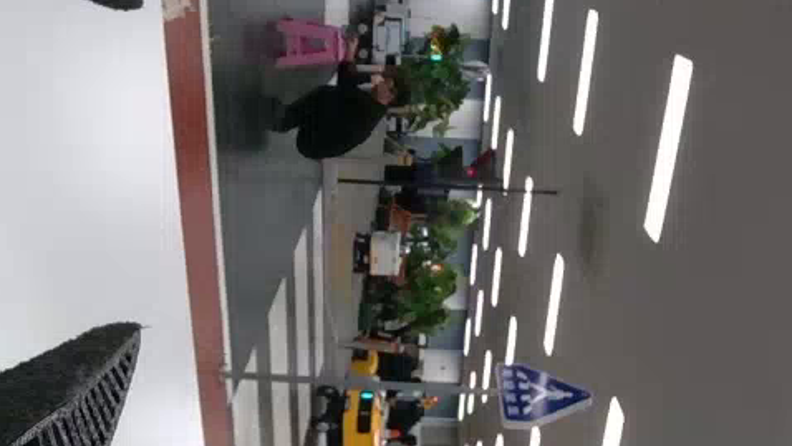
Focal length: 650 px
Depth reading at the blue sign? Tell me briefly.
11.5 feet.
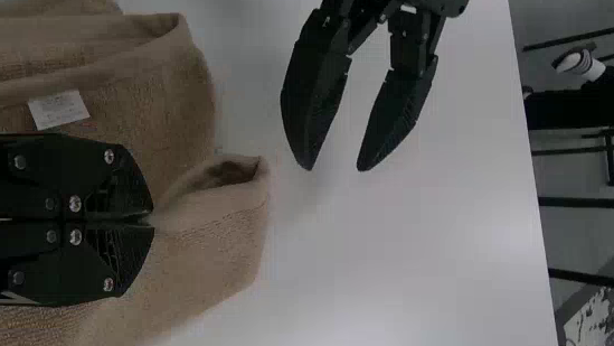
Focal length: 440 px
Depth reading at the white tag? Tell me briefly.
0.8 feet.
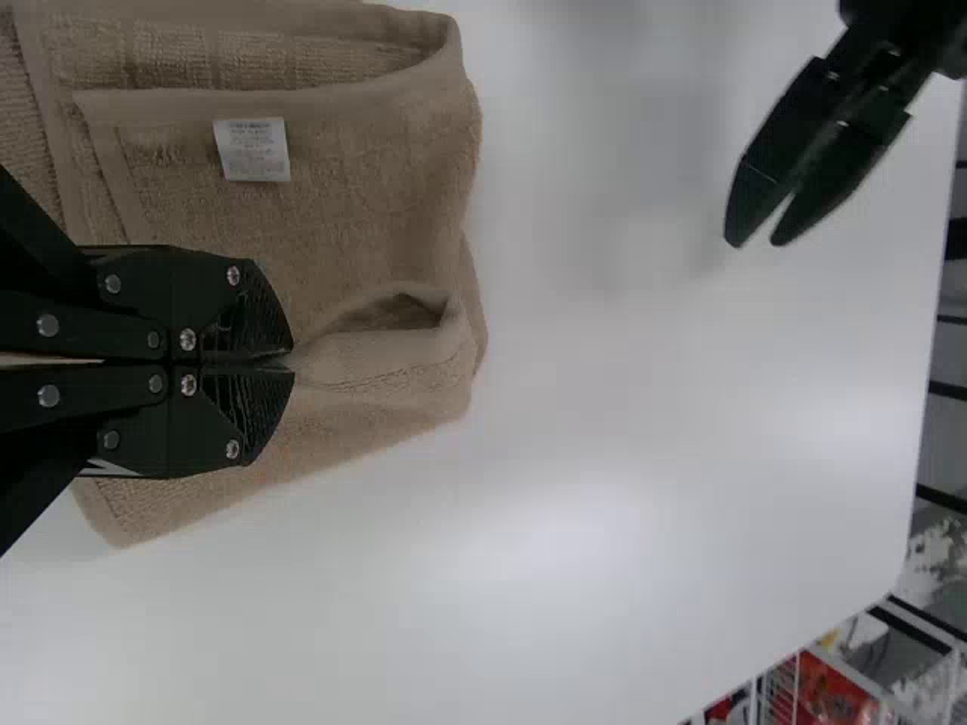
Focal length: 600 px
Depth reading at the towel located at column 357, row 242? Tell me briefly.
1.0 feet.
